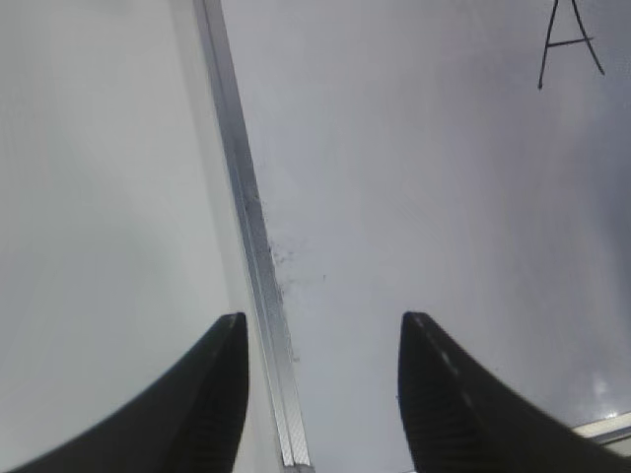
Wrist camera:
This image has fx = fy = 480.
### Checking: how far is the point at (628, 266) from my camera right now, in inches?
I'd estimate 14.4 in.

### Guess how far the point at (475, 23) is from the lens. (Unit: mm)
Somewhere near 346 mm.

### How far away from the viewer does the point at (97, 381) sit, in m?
0.316 m, roughly.

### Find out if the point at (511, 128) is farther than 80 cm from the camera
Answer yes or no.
no

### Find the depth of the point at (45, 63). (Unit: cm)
Looks like 31.2 cm.

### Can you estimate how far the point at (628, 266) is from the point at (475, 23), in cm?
Somewhere around 21.2 cm.

